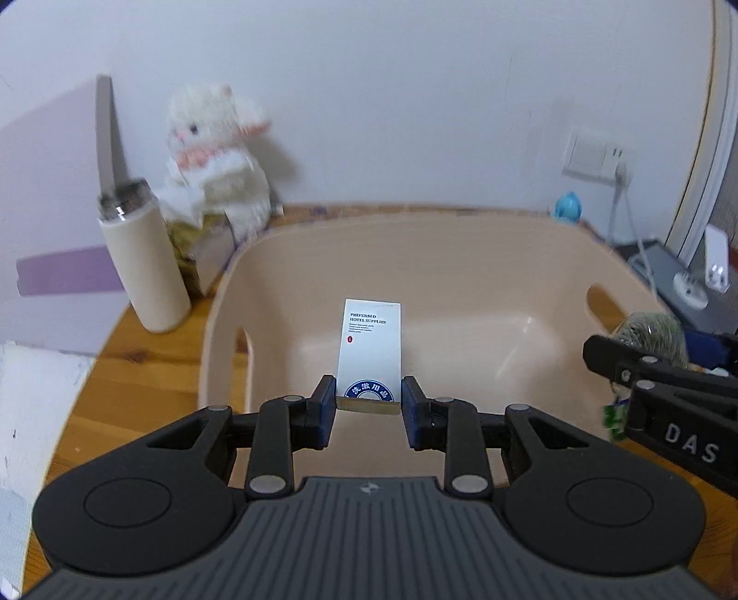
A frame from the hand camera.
I'd like the distance from the camera to the spot at <600, 47>. Answer in cm. Roughly is fine. Just the number.
Answer: 36
So how far is the spot at <600, 47> from the spot at <588, 137>, in cm? Roughly is fine. Just the number.
Answer: 18
Tell me the distance from the viewpoint to the spot at <465, 433>. Answer in cm. Roughly is fine. Just the number.
Answer: 8
The spot at <191, 185> vs the spot at <521, 163>, which is nearer the lens?
Answer: spot at <191, 185>
Find the depth of the spot at <165, 97>. Answer in cm. Roughly is fine. Just the number.
Answer: 41
